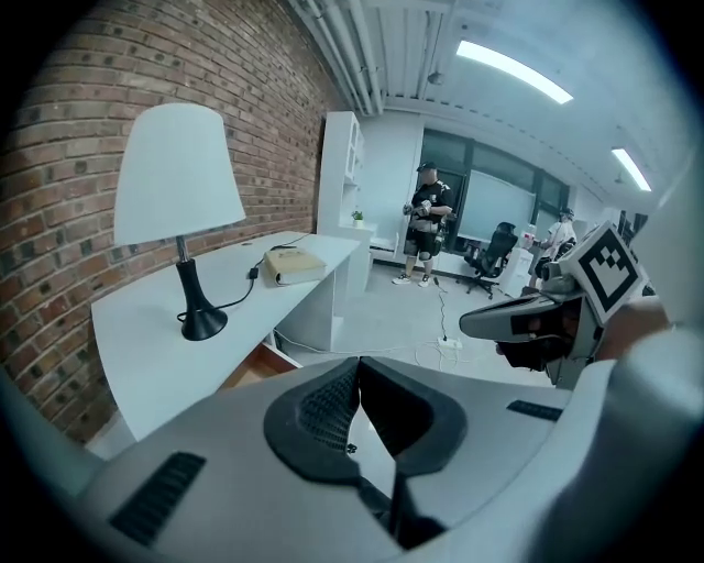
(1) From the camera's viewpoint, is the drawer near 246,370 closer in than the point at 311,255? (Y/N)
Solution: Y
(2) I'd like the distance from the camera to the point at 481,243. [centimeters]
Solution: about 285.5 centimeters
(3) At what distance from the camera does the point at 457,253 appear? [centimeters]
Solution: about 297.8 centimeters
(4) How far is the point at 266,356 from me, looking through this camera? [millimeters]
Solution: about 432 millimeters
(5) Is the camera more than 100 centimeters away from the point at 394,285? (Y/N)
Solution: Y
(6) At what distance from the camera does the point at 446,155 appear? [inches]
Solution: about 93.9 inches
